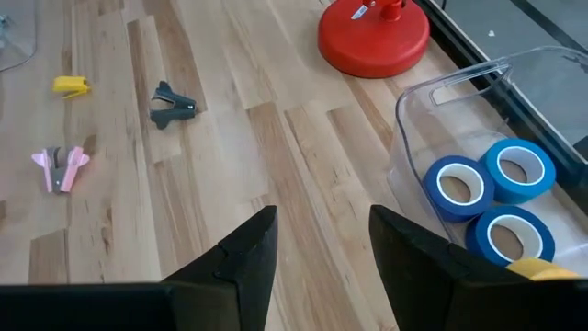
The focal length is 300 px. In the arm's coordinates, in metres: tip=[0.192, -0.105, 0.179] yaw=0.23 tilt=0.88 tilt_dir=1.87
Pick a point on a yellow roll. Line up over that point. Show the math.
Yellow roll: at (534, 268)
Going straight down, the gripper lands at: (328, 287)
Offset right in the picture ≈ 0.156 m
Offset up in the picture ≈ 0.005 m
Picture right, in the arm's axes = (cos(yaw), sin(yaw)) = (cos(0.23), sin(0.23)) = (0.974, 0.228)
Picture up, in the arm's axes = (-sin(yaw), cos(yaw)) = (-0.228, 0.974)
Move = offset right · picture right + offset up · picture up = 0.156 · (0.974, 0.228) + 0.005 · (-0.228, 0.974) = (0.151, 0.040) m
New position = tip + move = (0.192, -0.105) + (0.151, 0.040) = (0.343, -0.065) m
Length of the move = √(0.151² + 0.040²) = 0.156 m
Lined up already (within 0.02 m)? 0.156 ≥ 0.02, so no
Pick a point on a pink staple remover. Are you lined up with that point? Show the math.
Pink staple remover: at (60, 175)
Going straight down, the gripper lands at: (328, 287)
Offset right in the picture ≈ -0.300 m
Offset up in the picture ≈ 0.119 m
Picture right, in the arm's axes = (cos(yaw), sin(yaw)) = (cos(0.23), sin(0.23)) = (0.974, 0.228)
Picture up, in the arm's axes = (-sin(yaw), cos(yaw)) = (-0.228, 0.974)
Move = offset right · picture right + offset up · picture up = -0.300 · (0.974, 0.228) + 0.119 · (-0.228, 0.974) = (-0.319, 0.048) m
New position = tip + move = (0.192, -0.105) + (-0.319, 0.048) = (-0.127, -0.057) m
Length of the move = √((-0.319)² + 0.048²) = 0.323 m
Lined up (within 0.02 m)? 0.323 ≥ 0.02, so no
